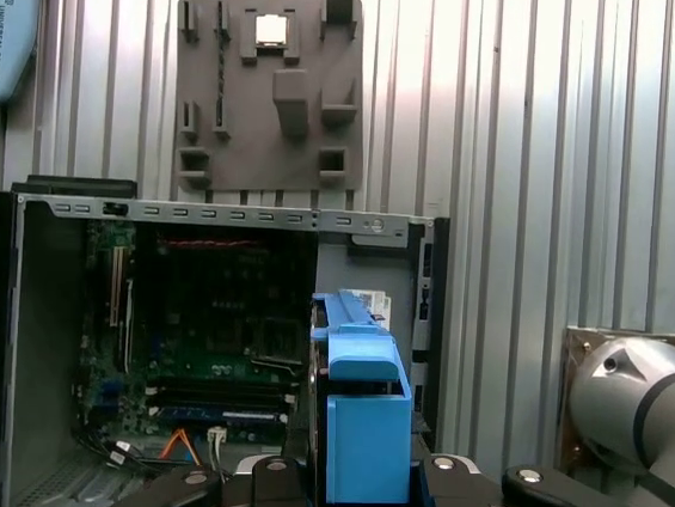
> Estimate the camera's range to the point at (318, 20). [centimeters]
The camera is 52.9 cm from the point at (318, 20).
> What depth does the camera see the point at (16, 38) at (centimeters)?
The point at (16, 38) sits about 48.2 cm away.
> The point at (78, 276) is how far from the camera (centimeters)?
49.8 cm from the camera.
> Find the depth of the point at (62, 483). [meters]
Close to 0.433 m.
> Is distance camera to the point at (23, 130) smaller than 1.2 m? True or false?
true
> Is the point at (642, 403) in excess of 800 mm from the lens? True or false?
false
